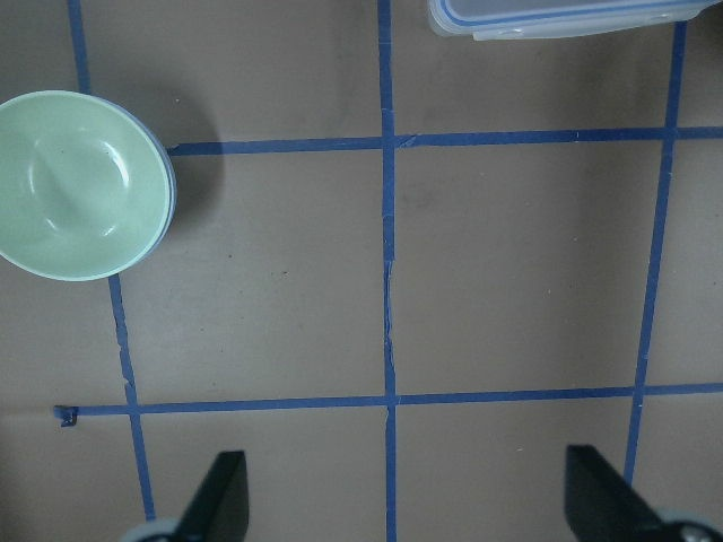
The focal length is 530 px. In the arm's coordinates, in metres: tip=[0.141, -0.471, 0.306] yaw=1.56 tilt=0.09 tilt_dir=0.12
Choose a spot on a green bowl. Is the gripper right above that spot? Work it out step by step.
Green bowl: at (88, 181)
Spot straight below the gripper: (373, 266)
Gap right in the picture ≈ -0.234 m
Gap up in the picture ≈ 0.082 m
Picture right, in the arm's axes = (cos(yaw), sin(yaw)) = (cos(1.56), sin(1.56)) = (0.011, 1.000)
Picture up, in the arm's axes = (-sin(yaw), cos(yaw)) = (-1.000, 0.011)
Move = gap right * picture right + gap up * picture up = -0.234 * (0.011, 1.000) + 0.082 * (-1.000, 0.011) = (-0.085, -0.233) m
New position = tip + move = (0.141, -0.471) + (-0.085, -0.233) = (0.056, -0.704) m
Length of the move = sqrt((-0.085)^2 + (-0.233)^2) = 0.248 m
Lined up (within 0.02 m)? 0.248 >= 0.02, so no
